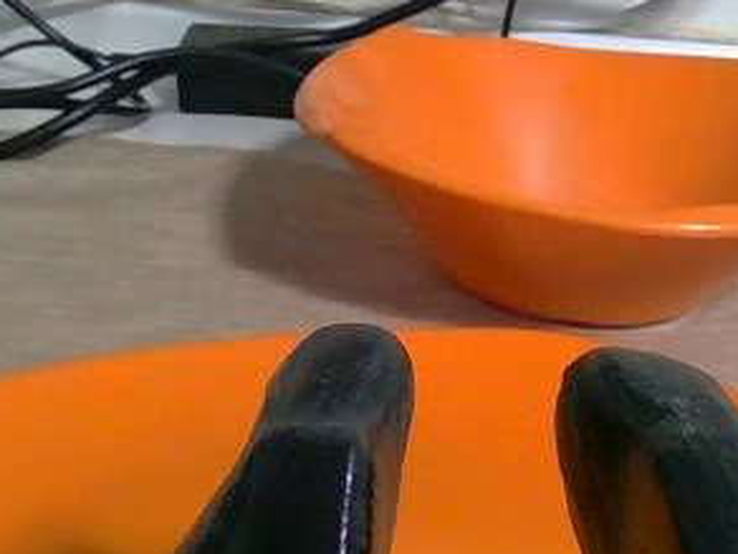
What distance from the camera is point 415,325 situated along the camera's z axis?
0.303m

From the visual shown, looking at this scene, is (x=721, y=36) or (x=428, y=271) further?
(x=721, y=36)

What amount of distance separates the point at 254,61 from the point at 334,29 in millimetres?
49

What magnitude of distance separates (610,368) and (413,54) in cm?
31.2

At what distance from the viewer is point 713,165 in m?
0.376

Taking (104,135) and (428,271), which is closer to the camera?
(428,271)

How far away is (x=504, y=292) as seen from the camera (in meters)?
0.305

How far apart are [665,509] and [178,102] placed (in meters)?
0.447

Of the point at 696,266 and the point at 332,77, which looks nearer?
the point at 696,266

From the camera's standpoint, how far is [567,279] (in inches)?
11.18

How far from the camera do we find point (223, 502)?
76 millimetres

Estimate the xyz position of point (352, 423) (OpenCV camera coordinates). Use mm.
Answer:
(-1, 12, 83)

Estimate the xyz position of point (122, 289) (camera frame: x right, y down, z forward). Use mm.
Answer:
(-74, 4, 316)

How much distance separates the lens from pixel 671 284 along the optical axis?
0.287m

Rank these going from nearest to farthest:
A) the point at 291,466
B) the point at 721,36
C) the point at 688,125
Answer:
the point at 291,466
the point at 688,125
the point at 721,36

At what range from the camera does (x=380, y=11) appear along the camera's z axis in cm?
51.2

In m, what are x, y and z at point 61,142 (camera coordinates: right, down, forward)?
(-0.128, -0.056, 0.437)

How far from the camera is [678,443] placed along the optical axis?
76 mm

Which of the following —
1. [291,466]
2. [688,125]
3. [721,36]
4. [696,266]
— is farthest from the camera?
[721,36]

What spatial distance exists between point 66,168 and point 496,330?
0.695 ft

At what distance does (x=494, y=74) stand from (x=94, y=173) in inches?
6.32

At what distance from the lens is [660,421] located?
0.260 feet

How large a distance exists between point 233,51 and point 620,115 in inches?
7.04
